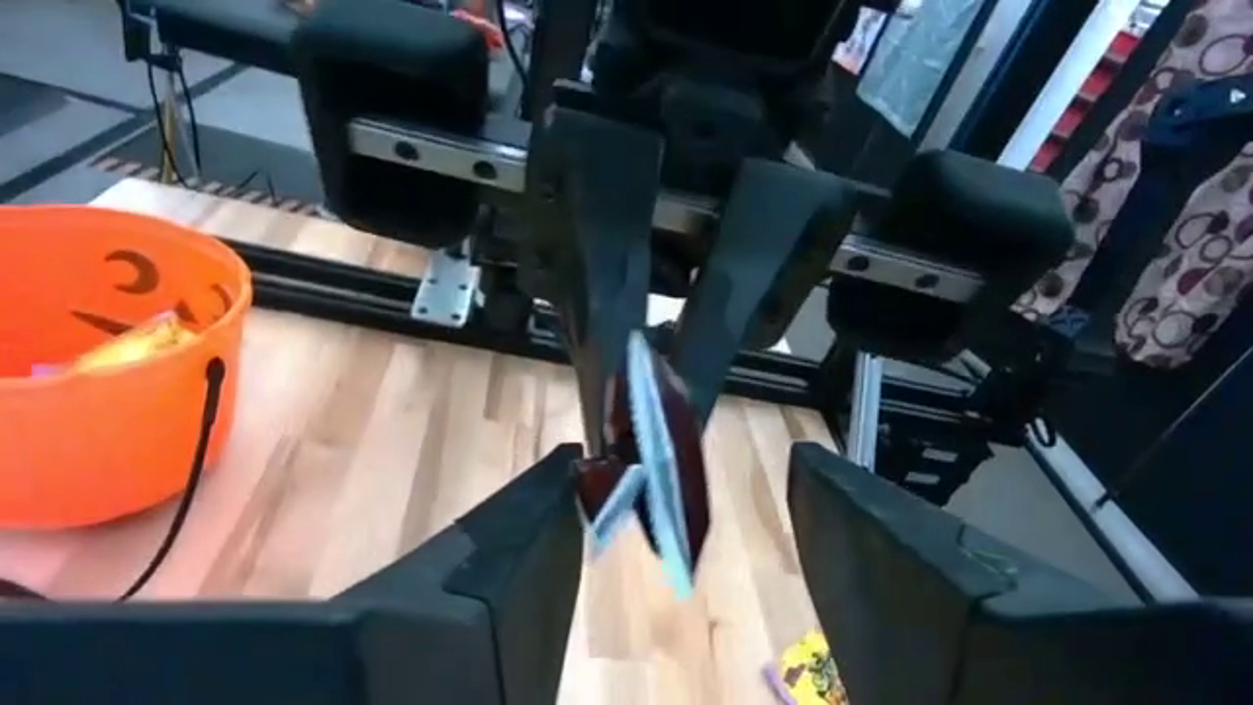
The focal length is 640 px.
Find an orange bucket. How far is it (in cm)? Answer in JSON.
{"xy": [106, 267], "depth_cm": 41.8}
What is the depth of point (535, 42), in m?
0.479
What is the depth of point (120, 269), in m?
0.421
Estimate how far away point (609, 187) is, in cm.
14.0
